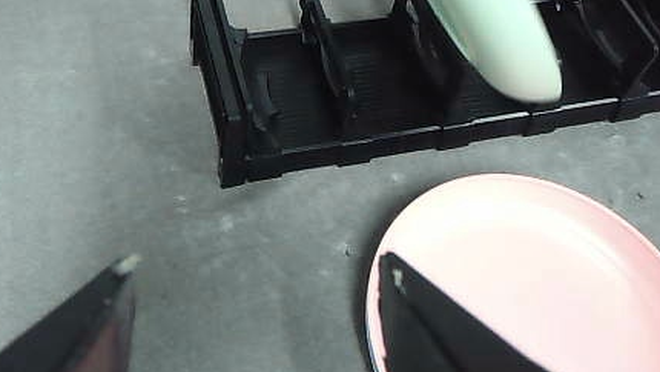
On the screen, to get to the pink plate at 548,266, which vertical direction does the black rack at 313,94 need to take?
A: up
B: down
B
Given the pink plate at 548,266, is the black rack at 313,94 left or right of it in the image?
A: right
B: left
B
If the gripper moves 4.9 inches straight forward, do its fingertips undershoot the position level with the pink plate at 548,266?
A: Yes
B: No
A
